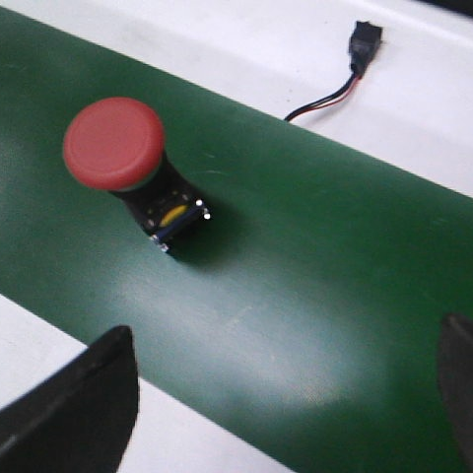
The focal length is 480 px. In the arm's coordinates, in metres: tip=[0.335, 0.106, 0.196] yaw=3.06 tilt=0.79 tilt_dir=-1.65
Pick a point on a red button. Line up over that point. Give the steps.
Red button: pixel (114, 138)
Spot straight below the gripper: (296, 399)
Error right in the image: about -0.060 m
Error up in the image: about 0.077 m
Image right, in the arm's axes = (cos(yaw), sin(yaw)) = (cos(3.06), sin(3.06)) = (-0.997, 0.082)
Image up, in the arm's axes = (-sin(yaw), cos(yaw)) = (-0.082, -0.997)
Move = error right * image right + error up * image up = -0.060 * (-0.997, 0.082) + 0.077 * (-0.082, -0.997) = (0.054, -0.082) m
New position = tip + move = (0.335, 0.106) + (0.054, -0.082) = (0.389, 0.024) m
Distance to move = sqrt(0.054^2 + (-0.082)^2) = 0.098 m
Lined up already (within 0.02 m)? 0.098 >= 0.02, so no
